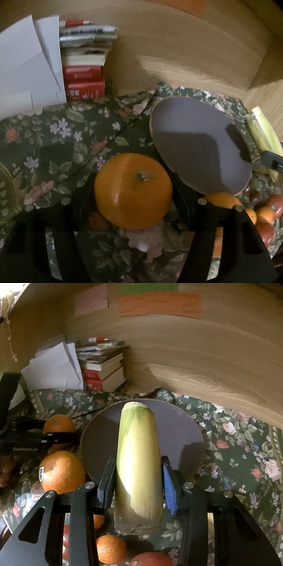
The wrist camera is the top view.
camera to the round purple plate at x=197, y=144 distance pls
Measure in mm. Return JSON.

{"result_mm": 192}

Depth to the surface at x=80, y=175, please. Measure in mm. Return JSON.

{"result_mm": 132}

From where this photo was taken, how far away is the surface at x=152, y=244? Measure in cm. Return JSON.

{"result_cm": 9.9}

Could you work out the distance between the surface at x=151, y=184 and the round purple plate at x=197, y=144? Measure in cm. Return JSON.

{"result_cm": 13.4}

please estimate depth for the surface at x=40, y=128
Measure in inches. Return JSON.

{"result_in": 5.0}

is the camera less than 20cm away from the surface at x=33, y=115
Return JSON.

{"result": true}

